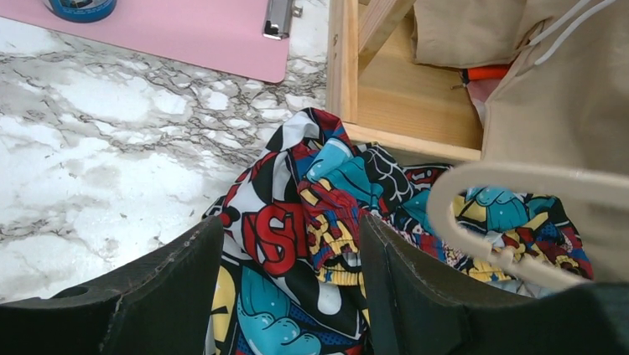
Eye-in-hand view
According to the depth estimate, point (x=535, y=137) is 40.1 cm from the camera.
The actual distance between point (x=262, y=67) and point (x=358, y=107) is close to 11.4 cm.
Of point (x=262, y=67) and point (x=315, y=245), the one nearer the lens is point (x=315, y=245).
